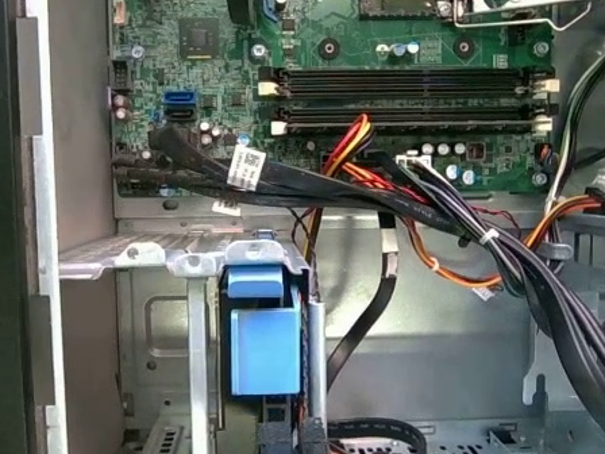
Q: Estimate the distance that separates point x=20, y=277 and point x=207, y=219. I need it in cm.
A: It comes to 17.3 centimeters.
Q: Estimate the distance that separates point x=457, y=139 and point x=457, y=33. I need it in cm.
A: It comes to 5.9 centimeters.
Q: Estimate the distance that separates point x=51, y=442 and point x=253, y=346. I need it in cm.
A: It comes to 6.4 centimeters.
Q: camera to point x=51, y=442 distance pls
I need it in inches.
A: 5.8 inches, roughly.
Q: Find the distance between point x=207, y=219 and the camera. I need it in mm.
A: Approximately 309 millimeters.
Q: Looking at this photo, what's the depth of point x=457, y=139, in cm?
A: Looks like 30.3 centimeters.
